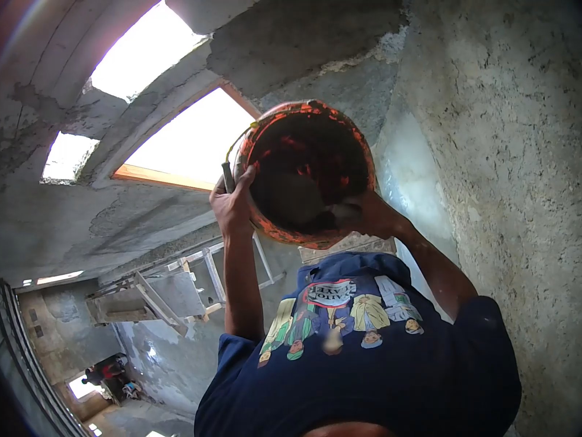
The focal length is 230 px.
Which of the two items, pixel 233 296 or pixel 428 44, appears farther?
pixel 428 44

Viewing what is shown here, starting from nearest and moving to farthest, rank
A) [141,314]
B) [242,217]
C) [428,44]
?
1. [242,217]
2. [428,44]
3. [141,314]

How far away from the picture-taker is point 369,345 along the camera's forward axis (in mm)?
211

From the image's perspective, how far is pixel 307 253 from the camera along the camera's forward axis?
0.830 meters

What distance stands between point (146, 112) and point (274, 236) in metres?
0.653

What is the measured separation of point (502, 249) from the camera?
449 millimetres

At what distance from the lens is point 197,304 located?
1.316m

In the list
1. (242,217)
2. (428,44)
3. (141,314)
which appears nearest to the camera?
(242,217)

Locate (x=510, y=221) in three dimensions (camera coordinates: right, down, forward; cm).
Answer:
(59.7, 0.9, 38.9)

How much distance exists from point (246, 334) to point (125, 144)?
82.9 centimetres

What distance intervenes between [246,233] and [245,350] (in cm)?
19.8

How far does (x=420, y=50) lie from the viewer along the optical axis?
0.511m

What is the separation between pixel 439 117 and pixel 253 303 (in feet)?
2.784

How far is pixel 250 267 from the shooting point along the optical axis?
376 mm

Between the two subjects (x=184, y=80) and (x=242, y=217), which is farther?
(x=184, y=80)

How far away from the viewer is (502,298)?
455mm

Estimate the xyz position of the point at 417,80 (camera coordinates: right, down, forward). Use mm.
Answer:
(491, -550, 659)

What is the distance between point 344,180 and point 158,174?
1.096 metres

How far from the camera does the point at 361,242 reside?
79.2 cm

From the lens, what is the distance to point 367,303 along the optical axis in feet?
0.972

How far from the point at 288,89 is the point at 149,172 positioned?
0.849m

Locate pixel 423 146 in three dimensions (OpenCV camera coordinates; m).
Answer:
(0.625, -0.345, 0.893)
